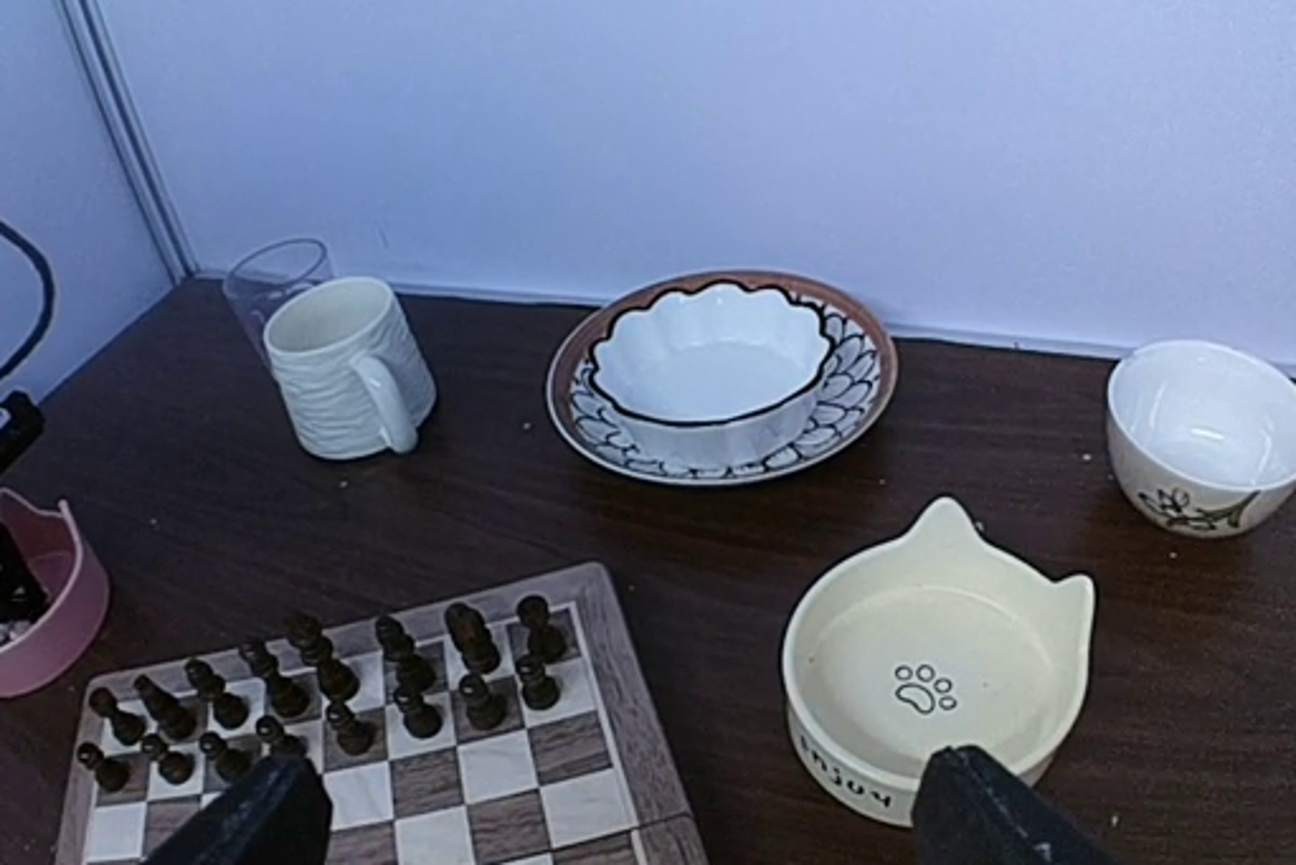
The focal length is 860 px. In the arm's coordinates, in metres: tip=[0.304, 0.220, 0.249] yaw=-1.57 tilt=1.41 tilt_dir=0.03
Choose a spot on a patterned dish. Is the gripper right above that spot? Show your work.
Patterned dish: pixel (858, 379)
Going straight down, the gripper lands: below the picture
Offset right in the picture ≈ 0.103 m
Offset up in the picture ≈ 0.342 m
Picture right, in the arm's axes = (cos(yaw), sin(yaw)) = (cos(-1.57), sin(-1.57)) = (0.001, -1.000)
Picture up, in the arm's axes = (-sin(yaw), cos(yaw)) = (1.000, 0.001)
Move = offset right · picture right + offset up · picture up = 0.103 · (0.001, -1.000) + 0.342 · (1.000, 0.001) = (0.342, -0.103) m
New position = tip + move = (0.304, 0.220) + (0.342, -0.103) = (0.646, 0.117) m
Length of the move = √(0.342² + (-0.103)²) = 0.357 m
Lined up (within 0.02 m)? 0.357 ≥ 0.02, so no
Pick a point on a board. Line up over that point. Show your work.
Board: pixel (531, 838)
Going straight down, the gripper lands: below the picture
Offset right in the picture ≈ -0.073 m
Offset up in the picture ≈ 0.097 m
Picture right, in the arm's axes = (cos(yaw), sin(yaw)) = (cos(-1.57), sin(-1.57)) = (0.001, -1.000)
Picture up, in the arm's axes = (-sin(yaw), cos(yaw)) = (1.000, 0.001)
Move = offset right · picture right + offset up · picture up = -0.073 · (0.001, -1.000) + 0.097 · (1.000, 0.001) = (0.097, 0.073) m
New position = tip + move = (0.304, 0.220) + (0.097, 0.073) = (0.401, 0.293) m
Length of the move = √(0.097² + 0.073²) = 0.121 m
Lined up to begin with (within 0.02 m)? 0.121 ≥ 0.02, so no
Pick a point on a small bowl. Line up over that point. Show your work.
Small bowl: pixel (1213, 432)
Going straight down, the gripper lands: below the picture
Offset right in the picture ≈ 0.292 m
Offset up in the picture ≈ 0.254 m
Picture right, in the arm's axes = (cos(yaw), sin(yaw)) = (cos(-1.57), sin(-1.57)) = (0.001, -1.000)
Picture up, in the arm's axes = (-sin(yaw), cos(yaw)) = (1.000, 0.001)
Move = offset right · picture right + offset up · picture up = 0.292 · (0.001, -1.000) + 0.254 · (1.000, 0.001) = (0.254, -0.292) m
New position = tip + move = (0.304, 0.220) + (0.254, -0.292) = (0.558, -0.072) m
Length of the move = √(0.254² + (-0.292)²) = 0.387 m
Lined up to begin with (within 0.02 m)? 0.387 ≥ 0.02, so no
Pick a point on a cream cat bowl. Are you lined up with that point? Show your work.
Cream cat bowl: pixel (932, 640)
Going straight down, the gripper lands: below the picture
Offset right in the picture ≈ 0.100 m
Offset up in the picture ≈ 0.177 m
Picture right, in the arm's axes = (cos(yaw), sin(yaw)) = (cos(-1.57), sin(-1.57)) = (0.001, -1.000)
Picture up, in the arm's axes = (-sin(yaw), cos(yaw)) = (1.000, 0.001)
Move = offset right · picture right + offset up · picture up = 0.100 · (0.001, -1.000) + 0.177 · (1.000, 0.001) = (0.177, -0.100) m
New position = tip + move = (0.304, 0.220) + (0.177, -0.100) = (0.481, 0.120) m
Length of the move = √(0.177² + (-0.100)²) = 0.203 m
Lined up (within 0.02 m)? 0.203 ≥ 0.02, so no
